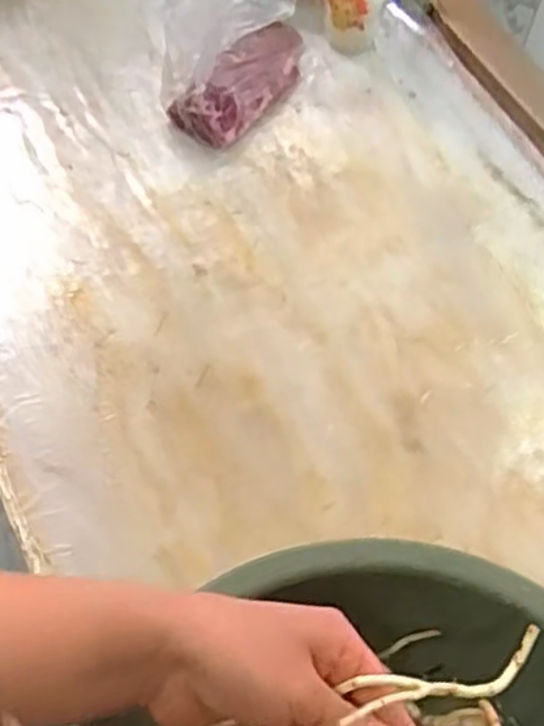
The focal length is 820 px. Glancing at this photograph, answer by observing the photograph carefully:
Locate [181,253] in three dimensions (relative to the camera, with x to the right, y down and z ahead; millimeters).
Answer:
(-73, -84, 667)

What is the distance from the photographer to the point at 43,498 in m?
0.557

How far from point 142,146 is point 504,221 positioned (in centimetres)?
31.3

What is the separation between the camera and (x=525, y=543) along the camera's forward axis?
0.555m

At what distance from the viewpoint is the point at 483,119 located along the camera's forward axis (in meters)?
0.776

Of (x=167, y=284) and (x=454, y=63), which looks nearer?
(x=167, y=284)

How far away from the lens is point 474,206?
71.0 centimetres

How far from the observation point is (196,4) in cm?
70.9

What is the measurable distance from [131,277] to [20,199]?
13.0 centimetres

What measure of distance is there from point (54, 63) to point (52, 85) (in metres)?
0.020

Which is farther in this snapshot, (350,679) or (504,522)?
(504,522)

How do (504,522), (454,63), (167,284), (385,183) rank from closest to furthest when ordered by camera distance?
(504,522) → (167,284) → (385,183) → (454,63)

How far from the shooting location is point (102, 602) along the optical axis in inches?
13.11

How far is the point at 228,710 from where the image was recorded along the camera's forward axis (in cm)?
33.3

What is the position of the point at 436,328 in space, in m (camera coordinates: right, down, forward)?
(0.127, -0.024, 0.647)

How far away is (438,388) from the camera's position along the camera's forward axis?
62.2 cm

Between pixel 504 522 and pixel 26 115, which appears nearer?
pixel 504 522

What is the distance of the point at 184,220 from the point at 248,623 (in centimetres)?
41.7

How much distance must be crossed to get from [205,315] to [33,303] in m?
0.133

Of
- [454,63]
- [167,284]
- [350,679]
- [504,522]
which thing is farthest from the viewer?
[454,63]

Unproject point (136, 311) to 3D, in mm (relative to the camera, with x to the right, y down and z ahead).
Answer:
(-105, -37, 636)

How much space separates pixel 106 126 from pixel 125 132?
0.060ft

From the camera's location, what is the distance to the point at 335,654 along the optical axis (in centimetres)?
35.5
